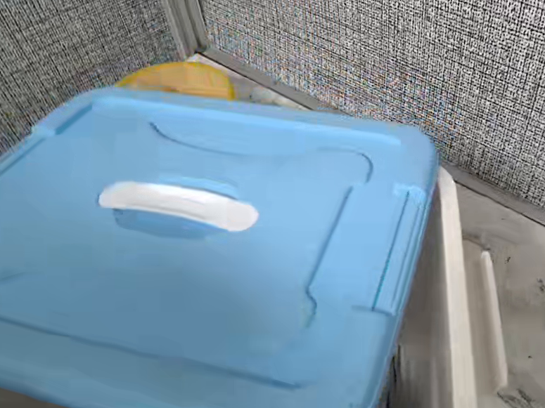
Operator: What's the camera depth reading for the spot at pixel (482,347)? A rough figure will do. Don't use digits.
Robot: Eleven inches
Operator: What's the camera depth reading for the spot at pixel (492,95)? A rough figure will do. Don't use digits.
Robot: Twenty inches
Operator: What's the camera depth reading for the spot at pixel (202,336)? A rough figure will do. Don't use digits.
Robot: Eleven inches
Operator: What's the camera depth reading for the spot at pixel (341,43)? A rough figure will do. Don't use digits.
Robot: Twenty-six inches
